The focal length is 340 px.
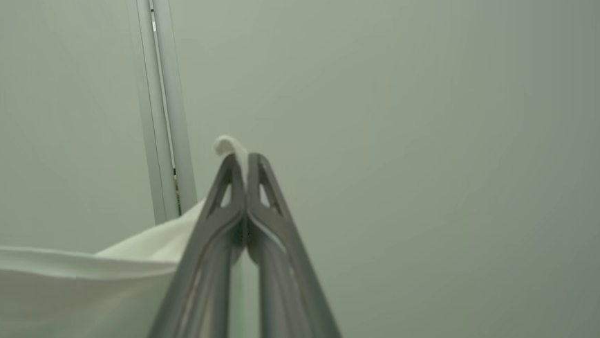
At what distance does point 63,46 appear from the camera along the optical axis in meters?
0.549

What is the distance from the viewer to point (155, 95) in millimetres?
554

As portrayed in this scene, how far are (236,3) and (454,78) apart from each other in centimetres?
37.7

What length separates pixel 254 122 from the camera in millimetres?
557

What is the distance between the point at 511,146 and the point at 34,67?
81.9 cm

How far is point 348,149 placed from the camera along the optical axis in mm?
554

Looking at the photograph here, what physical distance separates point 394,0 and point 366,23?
0.191 ft

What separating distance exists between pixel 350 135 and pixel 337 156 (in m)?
0.040

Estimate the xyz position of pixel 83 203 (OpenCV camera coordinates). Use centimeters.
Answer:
(-36.9, 6.1, 53.8)

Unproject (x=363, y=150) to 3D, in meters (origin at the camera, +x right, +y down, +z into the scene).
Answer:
(0.098, -0.030, 0.554)

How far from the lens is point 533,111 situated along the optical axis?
55.1cm

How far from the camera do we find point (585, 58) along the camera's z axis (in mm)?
551

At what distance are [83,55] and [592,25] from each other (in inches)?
33.00

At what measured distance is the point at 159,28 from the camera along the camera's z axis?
556 millimetres

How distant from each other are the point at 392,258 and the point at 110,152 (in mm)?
494

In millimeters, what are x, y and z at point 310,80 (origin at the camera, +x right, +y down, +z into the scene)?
(16, -146, 557)

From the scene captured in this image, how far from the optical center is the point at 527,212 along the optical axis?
0.550 meters

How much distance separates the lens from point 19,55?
1.790ft
